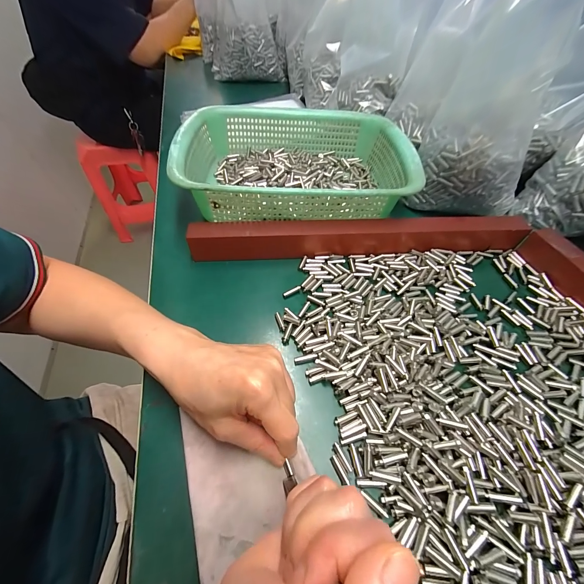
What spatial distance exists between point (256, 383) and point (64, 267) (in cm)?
25.1

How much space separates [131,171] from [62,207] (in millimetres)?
376

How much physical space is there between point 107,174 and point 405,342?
161.6 cm

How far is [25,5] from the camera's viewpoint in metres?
0.754

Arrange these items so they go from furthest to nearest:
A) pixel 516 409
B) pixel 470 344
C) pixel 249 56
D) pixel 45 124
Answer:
pixel 45 124, pixel 249 56, pixel 470 344, pixel 516 409

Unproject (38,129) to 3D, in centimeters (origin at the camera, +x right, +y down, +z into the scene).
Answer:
(-101.6, -65.2, 108.5)

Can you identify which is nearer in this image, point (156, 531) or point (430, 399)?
point (156, 531)

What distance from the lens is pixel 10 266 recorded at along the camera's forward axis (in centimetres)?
22.0

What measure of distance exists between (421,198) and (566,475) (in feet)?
1.044

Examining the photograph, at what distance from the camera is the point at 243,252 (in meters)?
0.318

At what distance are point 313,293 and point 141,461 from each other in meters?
0.206

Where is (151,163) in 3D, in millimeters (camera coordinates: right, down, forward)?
(-607, -555, 1171)

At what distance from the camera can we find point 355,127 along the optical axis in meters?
0.427

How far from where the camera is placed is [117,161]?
115.3 centimetres

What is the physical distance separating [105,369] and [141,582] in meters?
0.353

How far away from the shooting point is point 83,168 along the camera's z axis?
116.3 cm

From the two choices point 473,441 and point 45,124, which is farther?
point 45,124

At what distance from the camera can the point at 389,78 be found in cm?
42.5

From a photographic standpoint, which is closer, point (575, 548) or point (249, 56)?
point (575, 548)

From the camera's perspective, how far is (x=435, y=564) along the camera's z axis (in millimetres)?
168

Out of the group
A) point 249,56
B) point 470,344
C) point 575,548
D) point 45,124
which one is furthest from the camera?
point 45,124

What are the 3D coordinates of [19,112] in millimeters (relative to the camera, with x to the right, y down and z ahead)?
(-1064, -701, 1059)

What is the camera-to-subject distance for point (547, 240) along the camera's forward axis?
0.304 metres
